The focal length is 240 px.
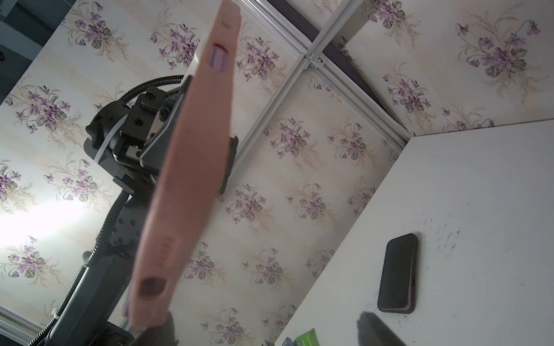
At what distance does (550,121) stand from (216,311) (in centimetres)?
84.7

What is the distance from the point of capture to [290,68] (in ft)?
2.411

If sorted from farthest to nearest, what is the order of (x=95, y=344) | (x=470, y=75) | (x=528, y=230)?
(x=470, y=75) > (x=528, y=230) > (x=95, y=344)

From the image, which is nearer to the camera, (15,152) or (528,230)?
(528,230)

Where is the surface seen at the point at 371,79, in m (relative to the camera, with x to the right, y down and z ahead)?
(0.271, -0.253, 0.747)

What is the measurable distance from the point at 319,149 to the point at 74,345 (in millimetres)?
685

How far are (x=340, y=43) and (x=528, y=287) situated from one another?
641mm

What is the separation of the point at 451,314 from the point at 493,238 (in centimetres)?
12.9

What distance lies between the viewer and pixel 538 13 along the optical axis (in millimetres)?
392

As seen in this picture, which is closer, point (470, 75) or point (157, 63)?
point (470, 75)

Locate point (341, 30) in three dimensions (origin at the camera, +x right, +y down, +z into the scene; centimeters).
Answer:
(17.0, -35.4, 68.5)

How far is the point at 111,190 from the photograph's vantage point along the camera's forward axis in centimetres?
63.8

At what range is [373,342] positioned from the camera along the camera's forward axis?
81mm

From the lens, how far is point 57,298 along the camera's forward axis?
61.1cm

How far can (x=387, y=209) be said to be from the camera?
0.644 metres

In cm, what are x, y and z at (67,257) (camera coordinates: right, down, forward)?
(-57.3, 21.6, 61.4)

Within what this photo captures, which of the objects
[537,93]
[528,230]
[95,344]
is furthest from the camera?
[537,93]

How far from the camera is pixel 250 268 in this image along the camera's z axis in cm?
73.5

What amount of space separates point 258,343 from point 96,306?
569 millimetres

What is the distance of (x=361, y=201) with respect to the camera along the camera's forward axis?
0.805 m

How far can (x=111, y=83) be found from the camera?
0.631 m

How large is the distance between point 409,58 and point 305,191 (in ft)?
1.337
